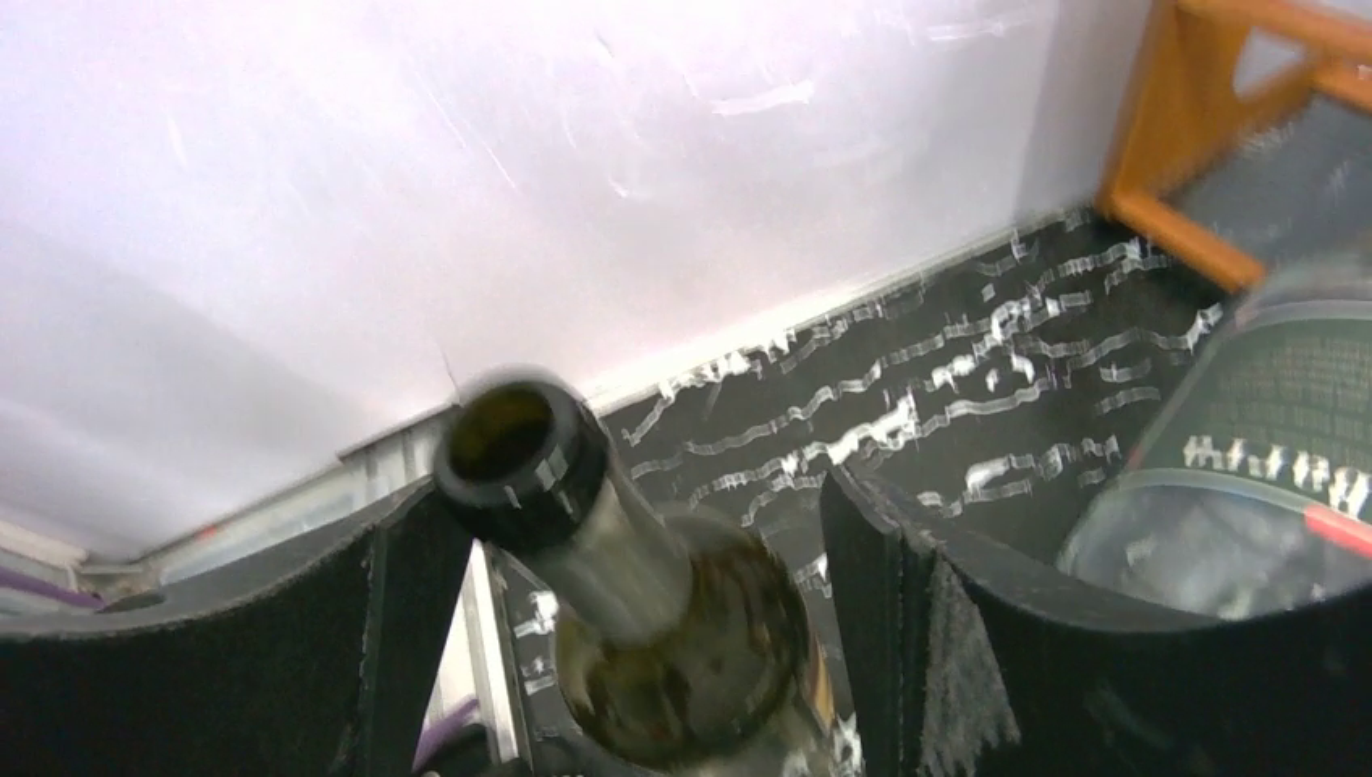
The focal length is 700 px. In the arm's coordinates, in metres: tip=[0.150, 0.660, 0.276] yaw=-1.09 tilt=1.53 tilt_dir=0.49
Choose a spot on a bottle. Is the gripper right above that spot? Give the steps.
Bottle: pixel (693, 679)
Where the gripper would land: (691, 549)
Gap right in the picture ≈ -0.002 m
Gap up in the picture ≈ -0.028 m
Picture right, in the arm's axes = (cos(yaw), sin(yaw)) = (cos(-1.09), sin(-1.09)) = (0.462, -0.887)
Picture up, in the arm's axes = (-sin(yaw), cos(yaw)) = (0.887, 0.462)
Move = gap right · picture right + gap up · picture up = -0.002 · (0.462, -0.887) + (-0.028) · (0.887, 0.462) = (-0.026, -0.011) m
New position = tip + move = (0.150, 0.660) + (-0.026, -0.011) = (0.124, 0.649) m
Distance to move = √((-0.026)² + (-0.011)²) = 0.028 m
Lined up (within 0.02 m)? 0.028 ≥ 0.02, so no
